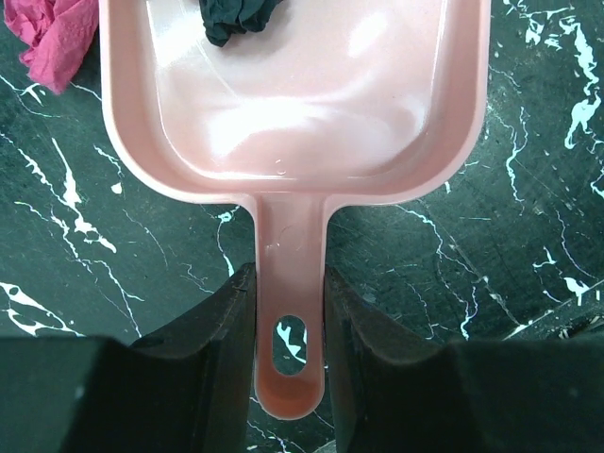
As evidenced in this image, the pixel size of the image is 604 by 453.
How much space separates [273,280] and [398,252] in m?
0.075

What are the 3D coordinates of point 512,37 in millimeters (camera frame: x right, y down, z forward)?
(91, -80, 152)

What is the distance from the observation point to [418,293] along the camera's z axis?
193 millimetres

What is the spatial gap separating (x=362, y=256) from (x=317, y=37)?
10.4 cm

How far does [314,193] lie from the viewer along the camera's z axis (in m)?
0.138

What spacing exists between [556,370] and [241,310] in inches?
2.95

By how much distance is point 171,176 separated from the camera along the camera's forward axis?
149 millimetres

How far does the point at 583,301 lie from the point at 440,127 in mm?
126

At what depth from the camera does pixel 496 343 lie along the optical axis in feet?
0.112

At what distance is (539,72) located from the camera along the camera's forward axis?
0.155 meters

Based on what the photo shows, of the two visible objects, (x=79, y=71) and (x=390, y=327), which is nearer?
(x=390, y=327)

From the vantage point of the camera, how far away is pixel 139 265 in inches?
7.97

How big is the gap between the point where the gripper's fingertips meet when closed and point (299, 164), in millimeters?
50

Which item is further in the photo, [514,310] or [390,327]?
[514,310]

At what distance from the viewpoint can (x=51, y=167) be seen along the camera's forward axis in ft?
0.618

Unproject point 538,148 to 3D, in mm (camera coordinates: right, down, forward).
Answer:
(110, -37, 165)

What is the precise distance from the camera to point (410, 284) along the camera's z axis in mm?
192

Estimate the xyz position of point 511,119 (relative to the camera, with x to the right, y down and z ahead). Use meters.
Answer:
(0.096, -0.049, 0.162)

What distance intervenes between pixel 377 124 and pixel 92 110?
13.5 centimetres

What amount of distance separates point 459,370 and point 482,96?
123 mm

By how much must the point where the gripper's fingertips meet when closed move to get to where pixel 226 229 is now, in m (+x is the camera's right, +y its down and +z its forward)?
(-0.034, -0.018, 0.042)

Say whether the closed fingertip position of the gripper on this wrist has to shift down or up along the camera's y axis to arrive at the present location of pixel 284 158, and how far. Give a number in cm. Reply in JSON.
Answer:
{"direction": "up", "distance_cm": 5.0}

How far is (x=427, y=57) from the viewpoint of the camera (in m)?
0.150

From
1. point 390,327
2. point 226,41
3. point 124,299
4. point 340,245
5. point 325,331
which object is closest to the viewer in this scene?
point 390,327

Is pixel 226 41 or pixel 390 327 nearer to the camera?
pixel 390 327

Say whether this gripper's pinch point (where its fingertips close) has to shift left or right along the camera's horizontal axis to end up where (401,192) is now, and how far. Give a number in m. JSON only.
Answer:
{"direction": "right", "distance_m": 0.040}

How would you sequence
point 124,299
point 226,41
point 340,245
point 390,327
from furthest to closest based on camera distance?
point 124,299, point 340,245, point 226,41, point 390,327
